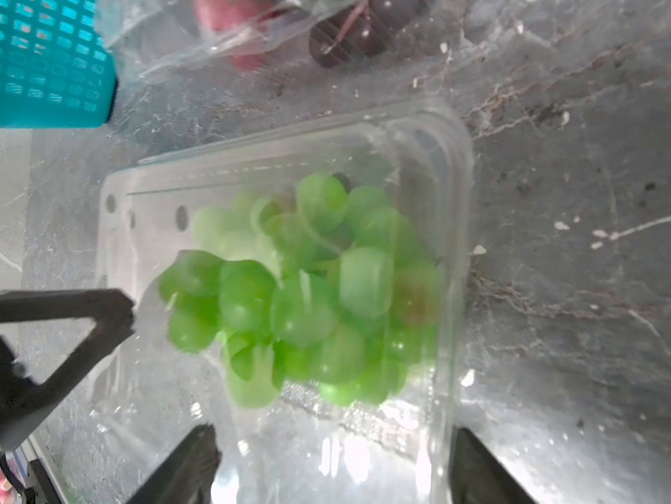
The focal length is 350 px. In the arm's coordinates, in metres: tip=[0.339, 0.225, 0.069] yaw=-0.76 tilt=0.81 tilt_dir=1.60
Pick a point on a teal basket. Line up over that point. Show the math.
Teal basket: pixel (24, 71)
Going straight down, the gripper lands at: (424, 387)
Error right in the picture ≈ -0.280 m
Error up in the picture ≈ 0.183 m
Picture right, in the arm's axes = (cos(yaw), sin(yaw)) = (cos(-0.76), sin(-0.76)) = (0.725, -0.689)
Picture up, in the arm's axes = (-sin(yaw), cos(yaw)) = (0.689, 0.725)
Move = error right · picture right + error up · picture up = -0.280 · (0.725, -0.689) + 0.183 · (0.689, 0.725) = (-0.077, 0.326) m
Goal = tip + move = (0.339, 0.225) + (-0.077, 0.326) = (0.262, 0.551) m
Distance to move = √((-0.077)² + 0.326²) = 0.335 m
Already lined up (within 0.02 m)? 0.335 ≥ 0.02, so no
